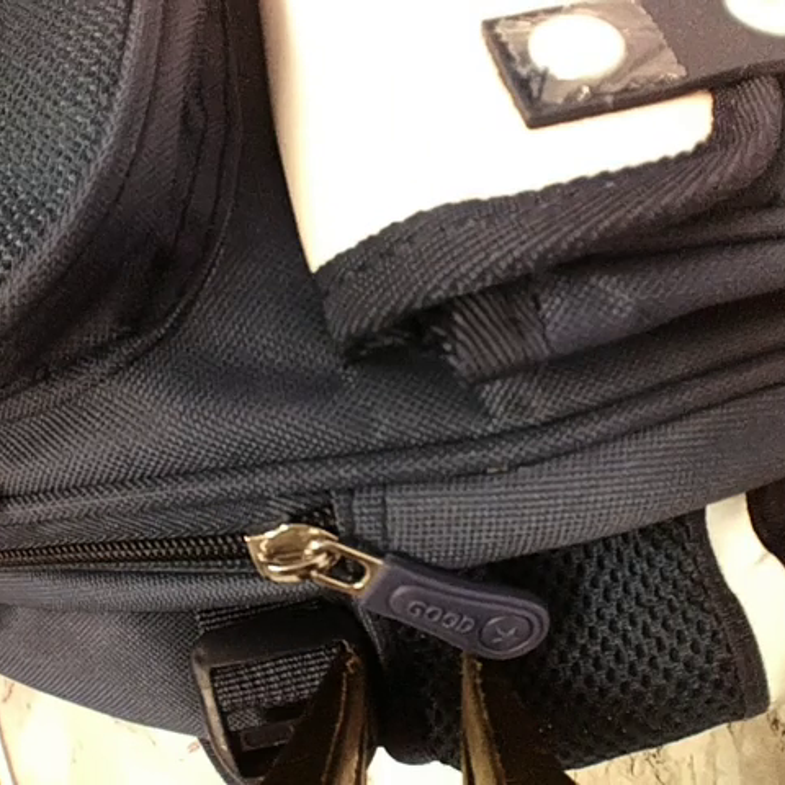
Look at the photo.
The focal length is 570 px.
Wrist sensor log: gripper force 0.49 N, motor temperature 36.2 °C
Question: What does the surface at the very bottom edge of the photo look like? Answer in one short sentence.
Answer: It is a pale, light-coloured surface with some uneven markings.

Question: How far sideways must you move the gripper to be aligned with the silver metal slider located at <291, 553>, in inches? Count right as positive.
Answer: -0.7

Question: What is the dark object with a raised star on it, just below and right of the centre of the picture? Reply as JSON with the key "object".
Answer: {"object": "zipper pull"}

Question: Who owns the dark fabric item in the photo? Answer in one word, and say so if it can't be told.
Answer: Unknown

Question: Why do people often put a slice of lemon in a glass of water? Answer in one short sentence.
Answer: It gives the water a fresh, slightly sour taste.

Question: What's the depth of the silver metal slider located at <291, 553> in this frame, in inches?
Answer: 3.0

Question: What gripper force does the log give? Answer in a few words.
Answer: 0.49 N

